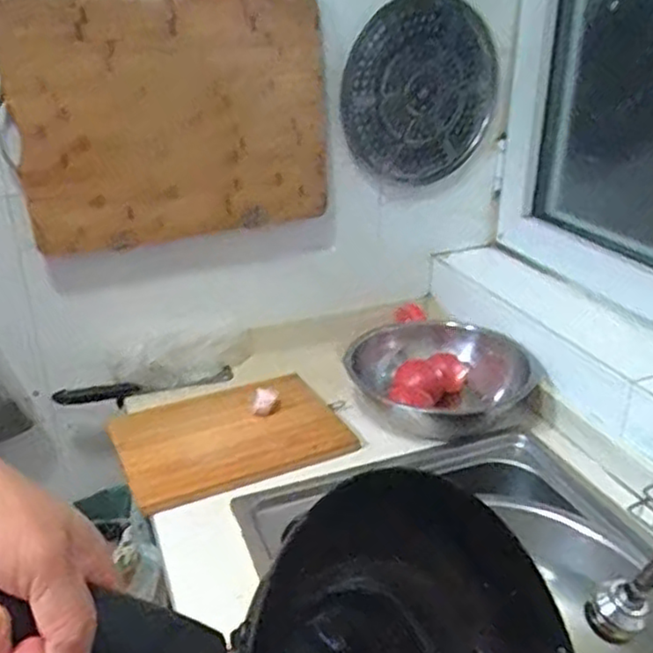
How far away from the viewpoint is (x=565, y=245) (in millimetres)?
1173

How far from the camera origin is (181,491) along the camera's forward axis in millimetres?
901

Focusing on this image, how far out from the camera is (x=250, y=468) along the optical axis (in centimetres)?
93.6

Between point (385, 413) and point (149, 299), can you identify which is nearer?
point (385, 413)

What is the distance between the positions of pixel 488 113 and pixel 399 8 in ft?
0.858

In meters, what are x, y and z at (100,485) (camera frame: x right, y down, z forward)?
(-0.386, 0.272, 1.181)

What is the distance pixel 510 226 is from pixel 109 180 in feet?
2.458

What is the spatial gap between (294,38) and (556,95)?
48.5 cm

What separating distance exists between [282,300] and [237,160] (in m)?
0.293

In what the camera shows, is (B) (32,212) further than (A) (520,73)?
No

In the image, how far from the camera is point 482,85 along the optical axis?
122.0 cm

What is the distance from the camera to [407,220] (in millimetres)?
1299

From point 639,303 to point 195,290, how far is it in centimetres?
70.3

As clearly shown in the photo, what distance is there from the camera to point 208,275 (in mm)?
1171

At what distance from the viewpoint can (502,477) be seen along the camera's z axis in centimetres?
96.5

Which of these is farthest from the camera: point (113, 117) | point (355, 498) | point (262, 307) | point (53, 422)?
point (262, 307)

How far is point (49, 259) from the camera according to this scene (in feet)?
3.432

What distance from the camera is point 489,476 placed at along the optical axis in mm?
965

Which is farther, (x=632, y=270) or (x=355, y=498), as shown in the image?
(x=632, y=270)

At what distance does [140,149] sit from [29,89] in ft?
0.536

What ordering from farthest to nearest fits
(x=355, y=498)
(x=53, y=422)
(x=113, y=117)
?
(x=53, y=422) → (x=113, y=117) → (x=355, y=498)

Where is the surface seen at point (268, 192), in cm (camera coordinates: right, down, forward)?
(-9.3, -21.8, 112.0)

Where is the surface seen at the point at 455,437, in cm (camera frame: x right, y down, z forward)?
(18.6, 16.1, 99.8)
